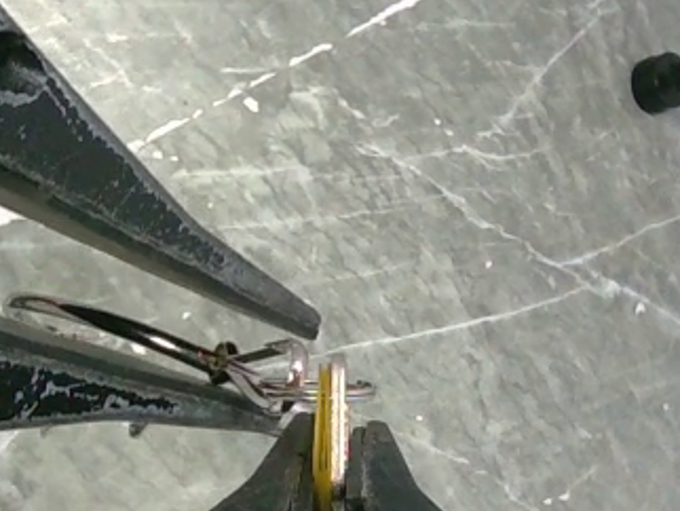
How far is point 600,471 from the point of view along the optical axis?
1.814 ft

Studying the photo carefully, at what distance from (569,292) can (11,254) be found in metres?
0.35

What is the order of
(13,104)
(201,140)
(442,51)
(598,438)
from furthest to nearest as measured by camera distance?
(598,438) → (442,51) → (201,140) → (13,104)

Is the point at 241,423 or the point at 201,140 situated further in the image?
the point at 201,140

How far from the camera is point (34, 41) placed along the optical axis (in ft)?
1.32

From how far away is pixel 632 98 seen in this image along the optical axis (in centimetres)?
60.0

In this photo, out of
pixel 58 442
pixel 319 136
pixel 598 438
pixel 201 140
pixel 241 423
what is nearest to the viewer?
pixel 241 423

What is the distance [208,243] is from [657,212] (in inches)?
20.83

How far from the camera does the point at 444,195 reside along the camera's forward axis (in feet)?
1.67

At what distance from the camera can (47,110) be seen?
0.11 metres

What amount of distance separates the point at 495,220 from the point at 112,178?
1.394 ft

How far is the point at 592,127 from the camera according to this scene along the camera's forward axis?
57.7 cm

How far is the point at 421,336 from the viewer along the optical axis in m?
0.49

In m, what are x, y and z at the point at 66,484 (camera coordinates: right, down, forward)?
(-0.128, 0.108, 0.387)

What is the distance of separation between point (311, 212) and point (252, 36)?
0.10 meters

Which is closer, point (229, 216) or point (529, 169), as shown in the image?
point (229, 216)

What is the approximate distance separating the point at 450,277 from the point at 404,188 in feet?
0.20

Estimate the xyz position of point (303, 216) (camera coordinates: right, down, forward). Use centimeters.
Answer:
(-2.0, -2.1, 46.2)

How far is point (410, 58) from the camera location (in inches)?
19.98

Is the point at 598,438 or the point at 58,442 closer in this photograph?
the point at 58,442

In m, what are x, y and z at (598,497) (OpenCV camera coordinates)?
(0.178, 0.166, 0.550)

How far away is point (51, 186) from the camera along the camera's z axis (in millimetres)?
117

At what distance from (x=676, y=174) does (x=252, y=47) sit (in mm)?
342
